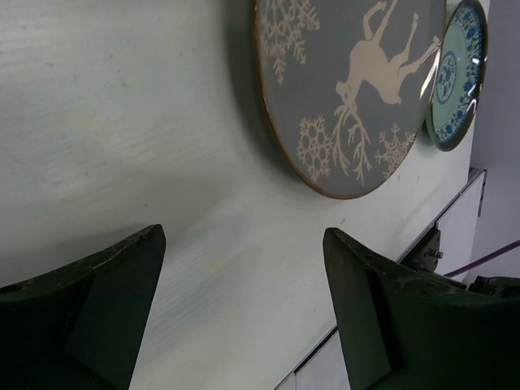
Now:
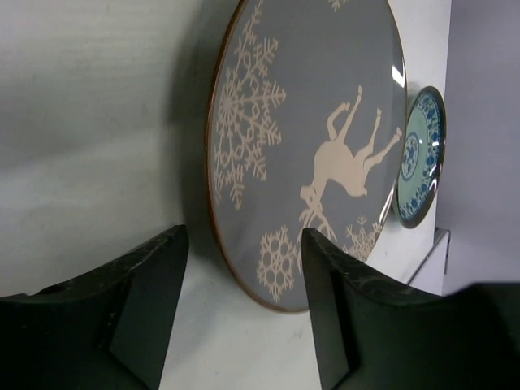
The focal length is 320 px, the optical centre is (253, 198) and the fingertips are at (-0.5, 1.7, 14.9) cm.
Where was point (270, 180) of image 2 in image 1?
[309, 67]
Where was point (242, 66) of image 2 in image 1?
out of view
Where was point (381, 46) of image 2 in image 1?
out of view
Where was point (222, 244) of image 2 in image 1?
[268, 112]
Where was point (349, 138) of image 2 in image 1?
[385, 41]
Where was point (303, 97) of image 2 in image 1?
out of view
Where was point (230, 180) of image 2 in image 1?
[273, 53]
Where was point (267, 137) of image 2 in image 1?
[307, 21]
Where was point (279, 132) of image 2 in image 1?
[318, 20]
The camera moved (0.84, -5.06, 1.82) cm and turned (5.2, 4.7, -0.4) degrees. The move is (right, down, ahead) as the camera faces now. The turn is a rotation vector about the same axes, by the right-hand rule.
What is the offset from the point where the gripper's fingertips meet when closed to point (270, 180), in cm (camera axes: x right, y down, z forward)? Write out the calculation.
Same point in image 1: (309, 67)
Lens distortion: small
With the camera's turn undone = (309, 67) rotated by (-5.2, -4.7, 0.4) degrees = (282, 101)
Parallax in y = 101 - 180 = -79 px
Pixels from centre = 101 - 198 = -97 px
Depth = (focal length * move down - pixels from centre * move ahead) / parallax = (320 * (-5.06) - (-97) * 1.82) / (-79) = (-1619.2 - (-176.54)) / (-79) = -1442.66 / (-79) = 18.3 cm
Right of the camera = (x - centre x) * depth / focal length = (270 - 253) * 18.3 / 320 = 1.0 cm
Down from the camera = (y - centre y) * depth / focal length = (180 - 198) * 18.3 / 320 = -1.0 cm
Offset = (right, down, depth) - fingertips = (1.0, -1.0, 18.3) - (-0.5, 1.7, 14.9) = (1.5, -2.7, 3.4) cm
Between the fingers? no
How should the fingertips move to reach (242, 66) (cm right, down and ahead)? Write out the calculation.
Same point in image 1: out of view, so can't triangulate
Depth: about 14.3 cm
Right of the camera = (x - centre x) * depth / focal length = (242 - 253) * 14.3 / 320 = -0.5 cm
Down from the camera = (y - centre y) * depth / focal length = (66 - 198) * 14.3 / 320 = -5.9 cm
Offset = (right, down, depth) - fingertips = (-0.5, -5.9, 14.3) - (-0.5, 1.7, 14.9) = (0.0, -7.6, -0.6) cm
Between the fingers? no
